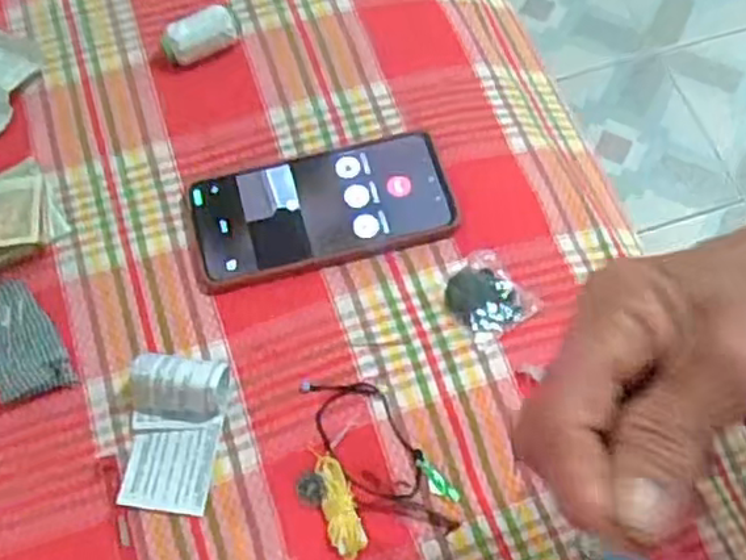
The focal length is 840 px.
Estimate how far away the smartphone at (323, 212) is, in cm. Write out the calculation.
Edges: (194, 239), (447, 179)
True span across the view ≈ 16.3 cm
Span in the image = √((447 − 194)² + (239 − 179)²) = 260 px
Distance = focal length × true span ÷ span in the image = 840 × 16.3 ÷ 260 = 52.7 cm
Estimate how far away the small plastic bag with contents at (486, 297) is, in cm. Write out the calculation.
Edges: (454, 262), (513, 327)
True span across the view ≈ 5.4 cm
Span in the image = √((513 − 454)² + (327 − 262)²) = 88 px
Distance = focal length × true span ÷ span in the image = 840 × 5.4 ÷ 88 = 51.5 cm
